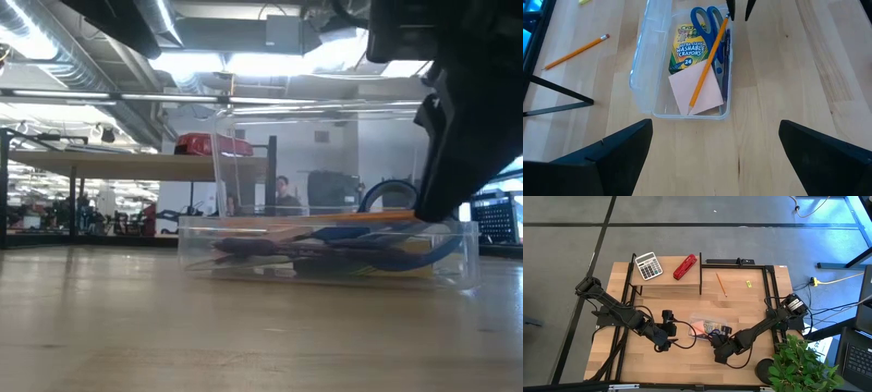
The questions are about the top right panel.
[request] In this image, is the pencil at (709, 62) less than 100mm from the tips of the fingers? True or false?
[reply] false
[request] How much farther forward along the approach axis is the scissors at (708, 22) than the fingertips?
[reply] 9.2in along the approach axis.
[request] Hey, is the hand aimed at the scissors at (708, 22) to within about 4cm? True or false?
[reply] false
